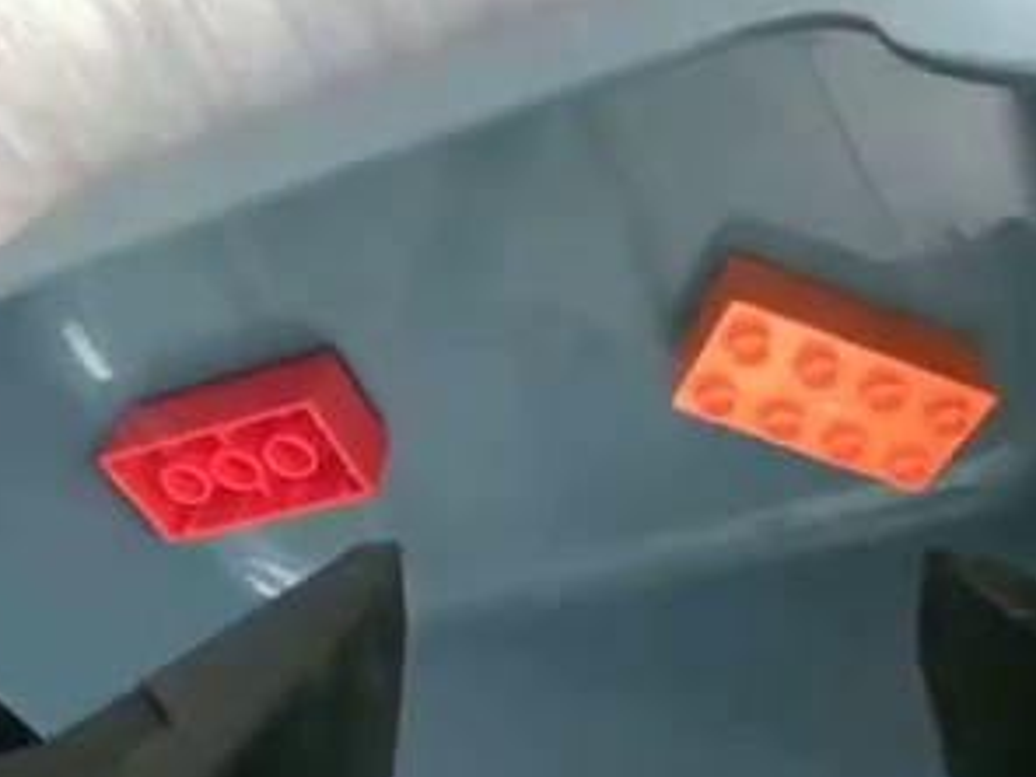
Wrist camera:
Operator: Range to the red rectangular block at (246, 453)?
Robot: Close to 28.1 cm.
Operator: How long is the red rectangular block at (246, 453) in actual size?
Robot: It's 7.0 cm long.
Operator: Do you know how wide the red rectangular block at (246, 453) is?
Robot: 3.8 cm, roughly.
